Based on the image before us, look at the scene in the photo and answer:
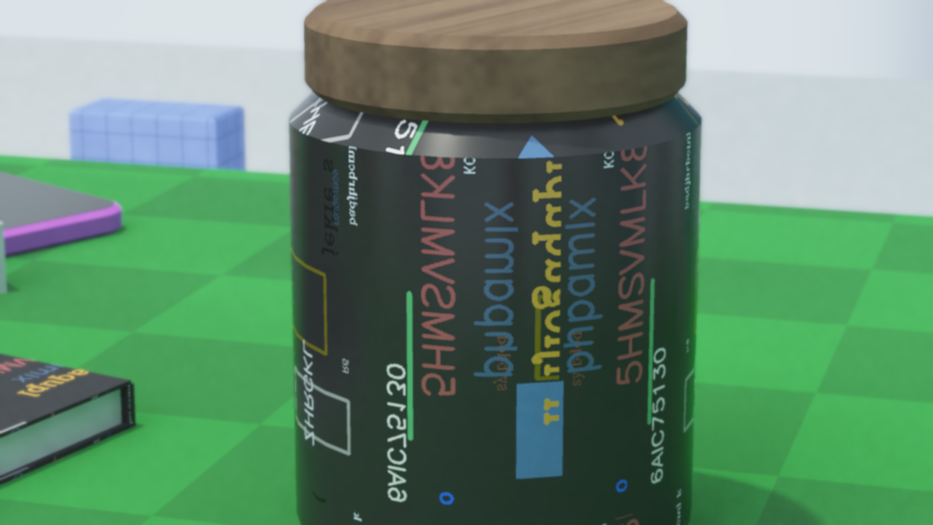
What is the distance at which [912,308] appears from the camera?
58.2cm

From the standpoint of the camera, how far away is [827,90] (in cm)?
482.3

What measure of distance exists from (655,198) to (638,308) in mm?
20

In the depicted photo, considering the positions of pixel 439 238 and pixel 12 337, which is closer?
pixel 439 238

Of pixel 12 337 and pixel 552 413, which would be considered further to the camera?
pixel 12 337

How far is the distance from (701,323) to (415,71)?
214 millimetres

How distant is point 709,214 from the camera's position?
0.685 m

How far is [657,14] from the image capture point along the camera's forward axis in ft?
1.289

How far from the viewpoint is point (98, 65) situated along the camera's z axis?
5.136 meters

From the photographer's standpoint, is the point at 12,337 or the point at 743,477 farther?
the point at 12,337

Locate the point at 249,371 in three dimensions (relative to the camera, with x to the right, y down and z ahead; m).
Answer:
(-0.052, 0.026, 0.528)

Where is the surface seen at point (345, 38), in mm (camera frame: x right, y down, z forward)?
(-21, -39, 379)

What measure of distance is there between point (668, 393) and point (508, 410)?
3.4 cm

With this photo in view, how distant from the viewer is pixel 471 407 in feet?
1.250

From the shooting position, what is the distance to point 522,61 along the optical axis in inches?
14.50

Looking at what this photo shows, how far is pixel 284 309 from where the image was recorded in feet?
1.906

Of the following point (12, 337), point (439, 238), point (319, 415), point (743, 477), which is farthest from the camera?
point (12, 337)

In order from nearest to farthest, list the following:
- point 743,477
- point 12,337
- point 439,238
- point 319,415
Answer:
point 439,238
point 319,415
point 743,477
point 12,337

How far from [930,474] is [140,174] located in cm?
35.7

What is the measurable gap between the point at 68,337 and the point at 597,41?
0.228 meters

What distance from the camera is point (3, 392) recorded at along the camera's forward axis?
47.7 cm

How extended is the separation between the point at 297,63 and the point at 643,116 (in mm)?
4822

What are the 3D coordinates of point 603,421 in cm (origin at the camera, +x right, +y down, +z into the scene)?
(2.4, 2.8, 38.7)
